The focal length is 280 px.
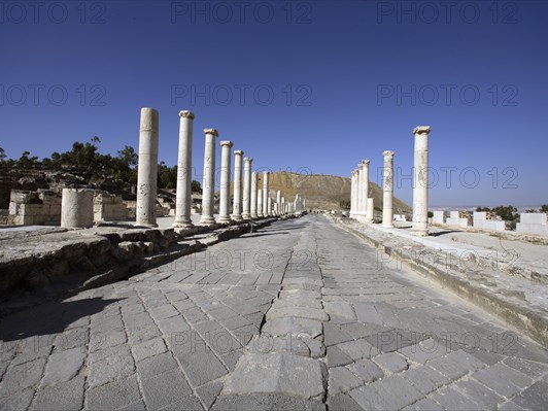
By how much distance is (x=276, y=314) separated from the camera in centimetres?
342

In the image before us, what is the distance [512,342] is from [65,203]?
9192mm

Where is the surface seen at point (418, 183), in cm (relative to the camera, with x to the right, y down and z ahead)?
(706, -105, 1372)

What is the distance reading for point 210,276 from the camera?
5.36m

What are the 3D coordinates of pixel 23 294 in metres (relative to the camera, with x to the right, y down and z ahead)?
(-3.35, 1.18, 3.70)

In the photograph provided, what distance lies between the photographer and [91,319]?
3205 millimetres

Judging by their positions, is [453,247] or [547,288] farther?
[453,247]

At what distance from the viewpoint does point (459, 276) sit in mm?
5031

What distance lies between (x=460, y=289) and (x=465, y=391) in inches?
115

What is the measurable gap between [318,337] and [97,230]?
617 cm

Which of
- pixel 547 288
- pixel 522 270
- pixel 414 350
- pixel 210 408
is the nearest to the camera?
pixel 210 408

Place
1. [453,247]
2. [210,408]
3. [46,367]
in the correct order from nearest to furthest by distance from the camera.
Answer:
[210,408], [46,367], [453,247]

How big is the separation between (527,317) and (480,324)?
0.48m

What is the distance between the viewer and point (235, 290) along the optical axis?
4.47 meters

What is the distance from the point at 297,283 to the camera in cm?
478

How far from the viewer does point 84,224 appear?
7341mm

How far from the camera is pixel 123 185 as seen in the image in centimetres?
3082

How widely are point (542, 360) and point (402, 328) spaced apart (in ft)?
4.05

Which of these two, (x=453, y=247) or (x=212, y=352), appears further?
(x=453, y=247)

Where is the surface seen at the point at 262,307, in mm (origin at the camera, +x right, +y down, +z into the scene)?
(-161, 1360, 3723)

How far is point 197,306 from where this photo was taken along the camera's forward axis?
3.73m

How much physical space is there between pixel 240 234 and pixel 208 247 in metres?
5.30

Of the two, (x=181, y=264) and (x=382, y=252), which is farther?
(x=382, y=252)
